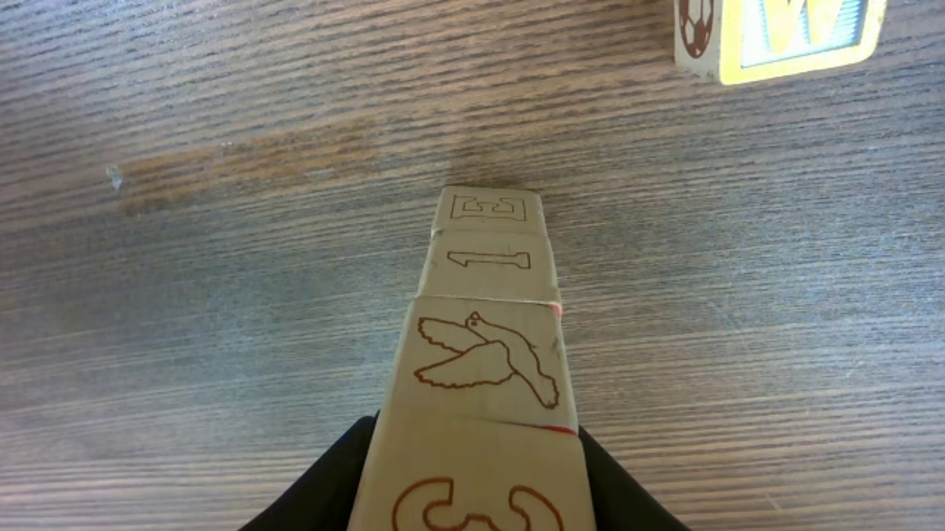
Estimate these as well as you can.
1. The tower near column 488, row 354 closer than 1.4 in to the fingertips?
Yes
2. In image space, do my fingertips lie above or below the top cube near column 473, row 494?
Above
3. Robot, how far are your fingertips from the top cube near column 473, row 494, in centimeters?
About 3.4 cm
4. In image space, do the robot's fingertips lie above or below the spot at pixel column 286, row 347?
Below
